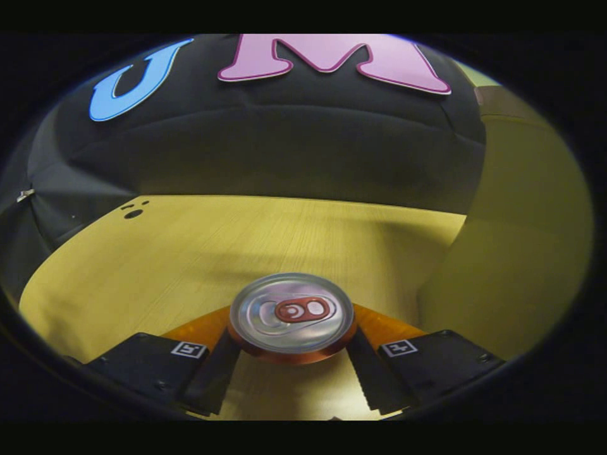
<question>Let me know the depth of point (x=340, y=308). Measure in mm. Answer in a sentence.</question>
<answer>The camera is separated from point (x=340, y=308) by 106 mm.</answer>
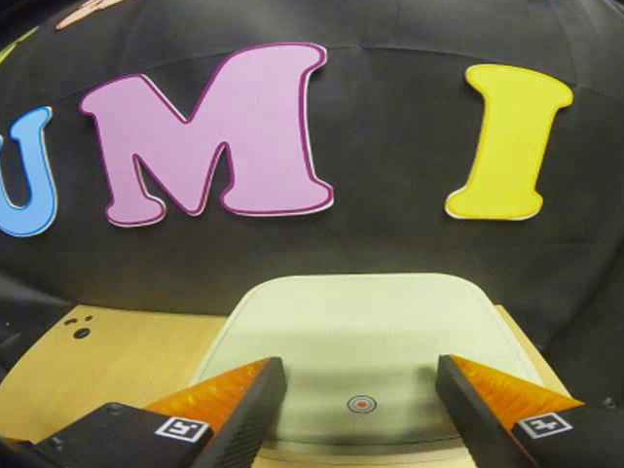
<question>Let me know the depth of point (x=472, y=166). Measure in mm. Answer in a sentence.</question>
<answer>The camera is separated from point (x=472, y=166) by 352 mm.</answer>
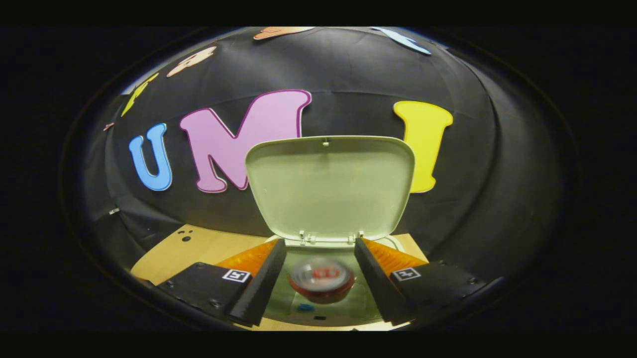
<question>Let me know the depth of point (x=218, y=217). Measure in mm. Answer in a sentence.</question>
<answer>The camera is separated from point (x=218, y=217) by 478 mm.</answer>
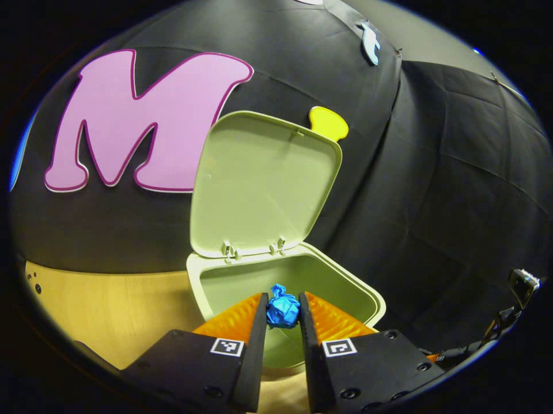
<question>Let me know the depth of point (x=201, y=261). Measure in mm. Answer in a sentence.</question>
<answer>The camera is separated from point (x=201, y=261) by 216 mm.</answer>
